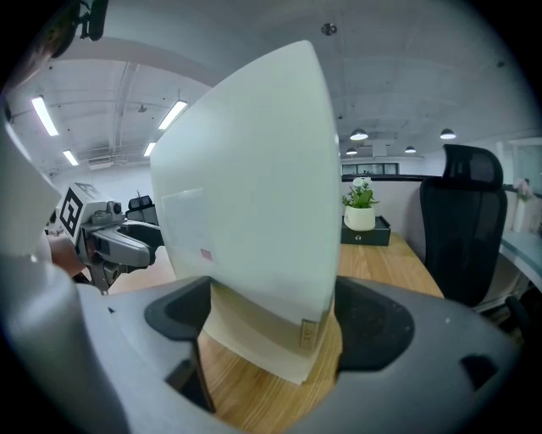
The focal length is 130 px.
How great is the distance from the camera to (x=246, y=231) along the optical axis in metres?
0.061

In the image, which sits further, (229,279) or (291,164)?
(229,279)

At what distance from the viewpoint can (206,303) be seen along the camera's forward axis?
7.0 cm

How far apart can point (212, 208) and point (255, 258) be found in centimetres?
3.8

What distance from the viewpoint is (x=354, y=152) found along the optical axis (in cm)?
466.2

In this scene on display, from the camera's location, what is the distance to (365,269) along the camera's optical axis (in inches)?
11.82

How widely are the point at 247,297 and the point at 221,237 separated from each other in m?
0.042

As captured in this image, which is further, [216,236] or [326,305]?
[216,236]

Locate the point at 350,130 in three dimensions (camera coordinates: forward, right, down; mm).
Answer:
(3710, 2866, -3064)

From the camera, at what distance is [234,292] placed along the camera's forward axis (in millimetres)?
79

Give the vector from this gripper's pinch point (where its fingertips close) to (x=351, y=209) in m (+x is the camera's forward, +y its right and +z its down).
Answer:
(0.308, 0.293, -0.070)

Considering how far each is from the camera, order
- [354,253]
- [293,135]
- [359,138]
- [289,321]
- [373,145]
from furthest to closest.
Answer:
1. [373,145]
2. [359,138]
3. [354,253]
4. [289,321]
5. [293,135]

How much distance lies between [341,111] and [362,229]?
4538 mm

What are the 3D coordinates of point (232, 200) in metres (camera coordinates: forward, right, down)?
(0.061, -0.019, -0.007)

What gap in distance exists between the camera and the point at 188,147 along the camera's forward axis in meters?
0.072

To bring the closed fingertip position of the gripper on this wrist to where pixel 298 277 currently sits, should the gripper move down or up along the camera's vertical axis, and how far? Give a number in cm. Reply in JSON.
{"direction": "up", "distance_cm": 2.5}

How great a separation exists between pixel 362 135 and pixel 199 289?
164.28 inches

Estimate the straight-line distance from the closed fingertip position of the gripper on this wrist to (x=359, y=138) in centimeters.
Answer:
426.6

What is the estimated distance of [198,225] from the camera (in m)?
0.083

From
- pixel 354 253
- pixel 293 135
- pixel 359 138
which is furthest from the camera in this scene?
pixel 359 138

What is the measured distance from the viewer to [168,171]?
9.3 cm

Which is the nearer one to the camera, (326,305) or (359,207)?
(326,305)

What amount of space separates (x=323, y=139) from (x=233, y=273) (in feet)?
0.273

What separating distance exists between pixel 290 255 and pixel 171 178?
11.4cm

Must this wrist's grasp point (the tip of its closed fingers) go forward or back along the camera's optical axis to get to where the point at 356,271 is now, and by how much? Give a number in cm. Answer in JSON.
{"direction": "forward", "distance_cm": 19.5}

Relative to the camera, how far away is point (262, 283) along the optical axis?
0.209 ft

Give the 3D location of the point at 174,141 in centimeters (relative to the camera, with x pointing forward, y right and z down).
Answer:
(8.0, -7.7, -5.9)
